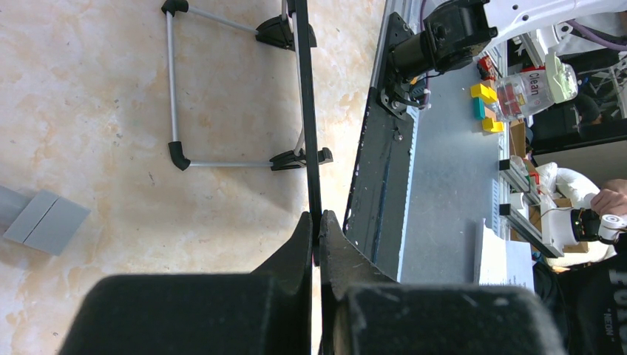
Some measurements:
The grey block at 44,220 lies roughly 16.8 centimeters from the fingertips.
